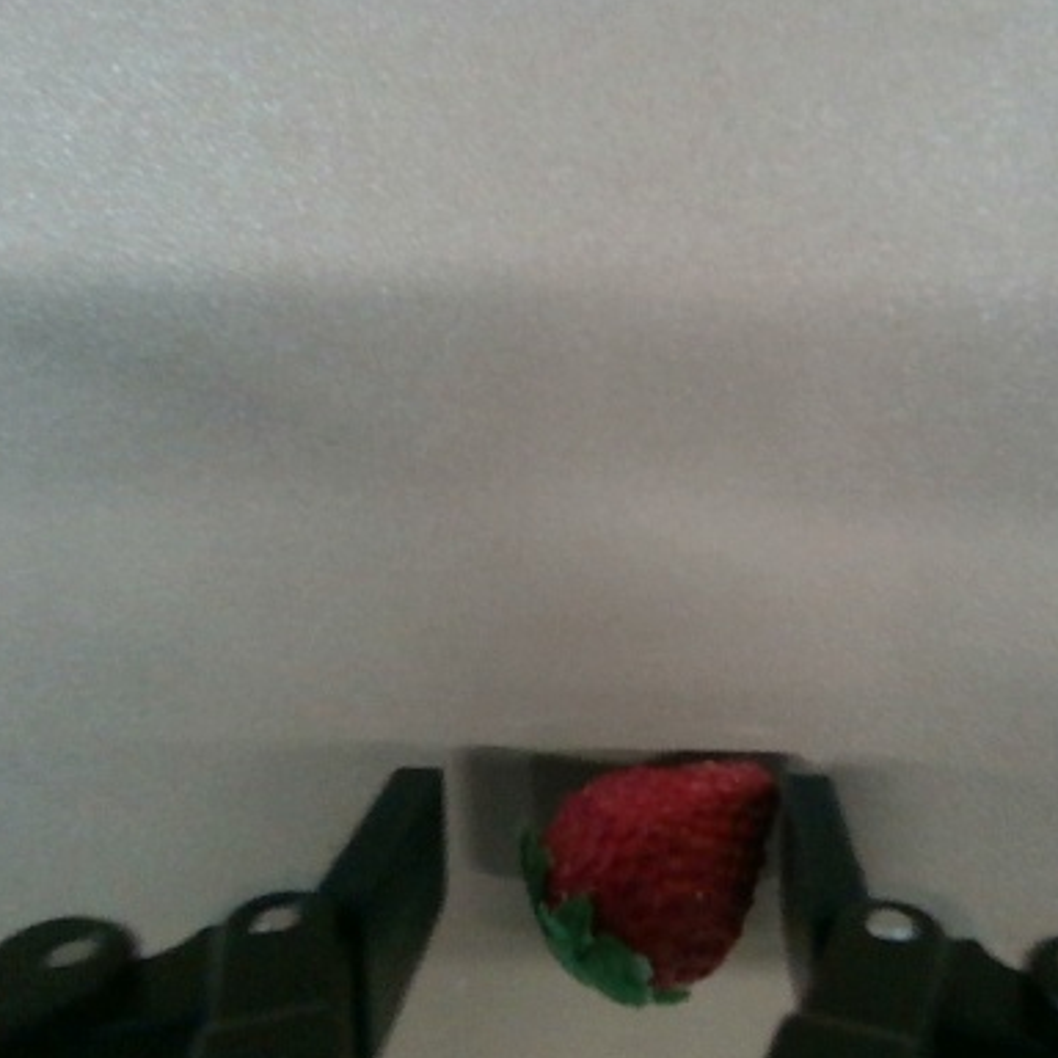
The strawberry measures 3.0 centimetres across.
